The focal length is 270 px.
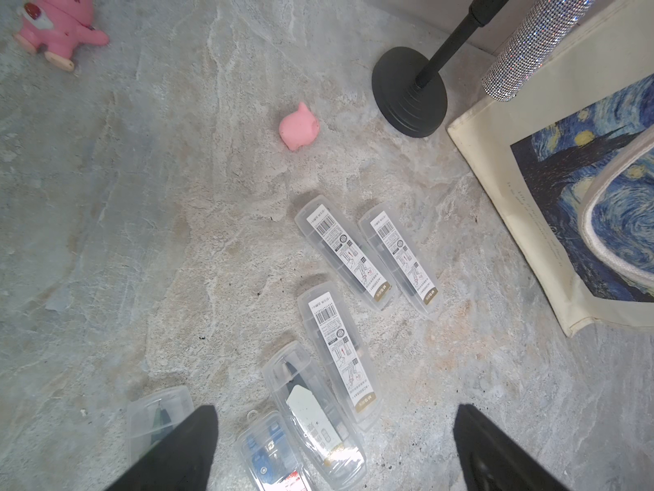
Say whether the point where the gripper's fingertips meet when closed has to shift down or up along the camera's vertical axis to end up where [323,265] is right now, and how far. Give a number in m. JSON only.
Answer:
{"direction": "up", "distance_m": 0.034}

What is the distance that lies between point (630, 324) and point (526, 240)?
0.154 meters

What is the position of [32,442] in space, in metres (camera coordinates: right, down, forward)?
(-0.201, 0.126, 0.189)

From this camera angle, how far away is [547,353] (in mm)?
377

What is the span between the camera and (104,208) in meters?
0.231

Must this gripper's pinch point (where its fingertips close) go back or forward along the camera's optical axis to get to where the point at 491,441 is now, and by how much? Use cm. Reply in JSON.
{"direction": "back", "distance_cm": 2.4}

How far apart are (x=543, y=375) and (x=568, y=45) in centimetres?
37.3

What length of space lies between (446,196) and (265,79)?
0.256 m

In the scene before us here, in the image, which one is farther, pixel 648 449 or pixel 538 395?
pixel 648 449

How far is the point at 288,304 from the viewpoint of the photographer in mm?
268

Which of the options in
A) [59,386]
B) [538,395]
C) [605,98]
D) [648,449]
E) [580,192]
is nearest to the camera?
[59,386]

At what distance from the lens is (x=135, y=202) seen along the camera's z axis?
0.785 ft

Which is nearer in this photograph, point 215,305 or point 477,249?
point 215,305

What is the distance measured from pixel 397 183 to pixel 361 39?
7.20 inches

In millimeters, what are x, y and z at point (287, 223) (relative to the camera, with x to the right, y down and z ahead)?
(-40, -20, 282)

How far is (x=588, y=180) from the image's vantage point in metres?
0.276

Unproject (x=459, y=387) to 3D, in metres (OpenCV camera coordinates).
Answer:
(0.159, 0.160, 0.315)

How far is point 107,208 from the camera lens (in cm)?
23.2

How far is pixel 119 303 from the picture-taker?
222 millimetres

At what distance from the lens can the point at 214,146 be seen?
0.890 feet

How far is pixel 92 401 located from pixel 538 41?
0.457 meters

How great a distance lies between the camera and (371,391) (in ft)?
0.857

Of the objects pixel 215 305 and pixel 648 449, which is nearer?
pixel 215 305

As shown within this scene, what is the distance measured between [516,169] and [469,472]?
36.1 cm

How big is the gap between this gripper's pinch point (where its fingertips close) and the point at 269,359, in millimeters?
173

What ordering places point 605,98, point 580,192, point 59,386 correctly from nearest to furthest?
point 59,386
point 605,98
point 580,192

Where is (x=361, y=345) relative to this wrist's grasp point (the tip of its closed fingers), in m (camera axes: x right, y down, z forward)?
(0.031, 0.041, 0.180)
